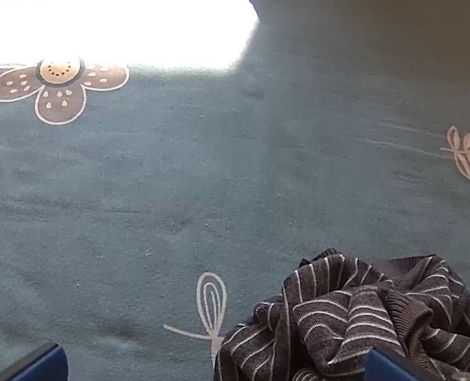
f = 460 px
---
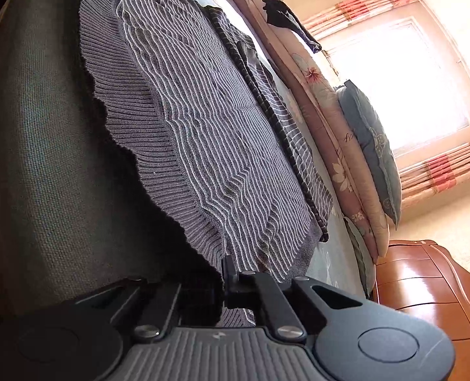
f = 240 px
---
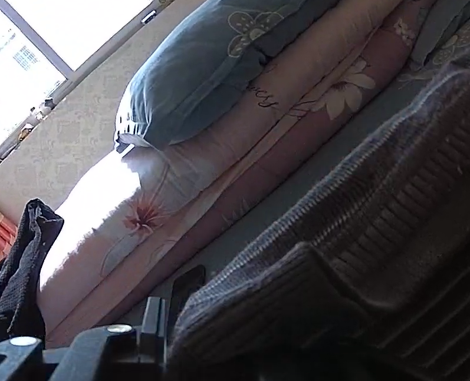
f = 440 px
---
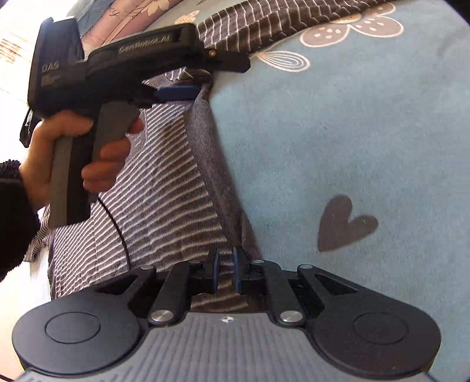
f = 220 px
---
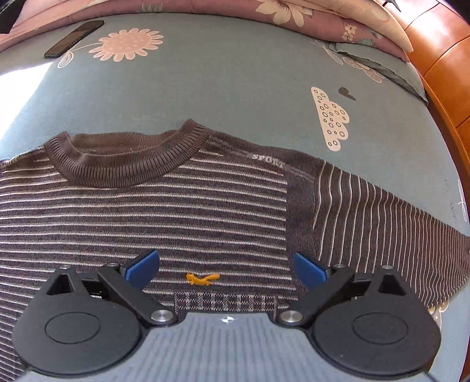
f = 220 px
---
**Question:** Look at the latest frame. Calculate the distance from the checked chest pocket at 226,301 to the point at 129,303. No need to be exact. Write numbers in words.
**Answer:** fourteen centimetres

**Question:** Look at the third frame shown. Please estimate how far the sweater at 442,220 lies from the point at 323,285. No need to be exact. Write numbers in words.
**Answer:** three centimetres

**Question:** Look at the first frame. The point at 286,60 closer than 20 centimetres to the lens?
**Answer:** no

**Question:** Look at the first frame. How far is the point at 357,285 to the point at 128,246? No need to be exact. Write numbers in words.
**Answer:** twenty-one centimetres

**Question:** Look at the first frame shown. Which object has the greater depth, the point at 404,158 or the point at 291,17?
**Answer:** the point at 291,17

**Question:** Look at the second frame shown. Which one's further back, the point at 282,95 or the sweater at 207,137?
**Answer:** the point at 282,95

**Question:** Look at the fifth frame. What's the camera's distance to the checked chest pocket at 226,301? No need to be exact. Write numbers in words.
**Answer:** eighteen centimetres

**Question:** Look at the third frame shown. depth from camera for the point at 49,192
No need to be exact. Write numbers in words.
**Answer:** two hundred twenty-nine centimetres

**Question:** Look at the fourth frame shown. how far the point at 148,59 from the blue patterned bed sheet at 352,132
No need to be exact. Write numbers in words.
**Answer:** fifteen centimetres

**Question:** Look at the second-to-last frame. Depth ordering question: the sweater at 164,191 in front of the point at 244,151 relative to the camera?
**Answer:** no

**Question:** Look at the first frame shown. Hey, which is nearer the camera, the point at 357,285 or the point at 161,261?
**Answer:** the point at 357,285

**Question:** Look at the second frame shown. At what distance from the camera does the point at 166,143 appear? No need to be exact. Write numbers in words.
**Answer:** fourteen centimetres

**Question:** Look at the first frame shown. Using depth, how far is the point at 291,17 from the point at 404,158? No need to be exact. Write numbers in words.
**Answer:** twenty-six centimetres

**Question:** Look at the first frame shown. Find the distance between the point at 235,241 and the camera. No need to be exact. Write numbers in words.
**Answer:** forty-four centimetres

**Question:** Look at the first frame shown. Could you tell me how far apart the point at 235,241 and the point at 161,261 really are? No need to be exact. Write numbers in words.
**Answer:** seven centimetres

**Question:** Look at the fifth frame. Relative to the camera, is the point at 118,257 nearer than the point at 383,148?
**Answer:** yes

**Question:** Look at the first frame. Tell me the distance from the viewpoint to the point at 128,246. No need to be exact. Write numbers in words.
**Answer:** forty-two centimetres

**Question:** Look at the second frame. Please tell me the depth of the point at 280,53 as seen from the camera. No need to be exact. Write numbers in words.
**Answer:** one hundred two centimetres

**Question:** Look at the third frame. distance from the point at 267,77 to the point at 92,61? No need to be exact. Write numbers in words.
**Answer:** one hundred sixty-six centimetres

